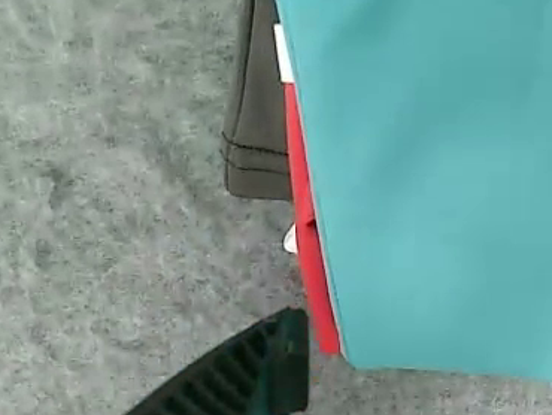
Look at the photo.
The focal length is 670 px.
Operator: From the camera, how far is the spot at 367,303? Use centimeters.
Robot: Approx. 16.6 centimeters
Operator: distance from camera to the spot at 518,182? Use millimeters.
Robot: Approx. 150 millimeters
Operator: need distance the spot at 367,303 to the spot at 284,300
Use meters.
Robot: Approx. 0.076 meters
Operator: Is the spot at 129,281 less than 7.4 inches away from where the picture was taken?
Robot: No
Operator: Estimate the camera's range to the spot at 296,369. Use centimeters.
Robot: Approx. 11.6 centimeters
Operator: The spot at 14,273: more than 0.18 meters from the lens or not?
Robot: Yes
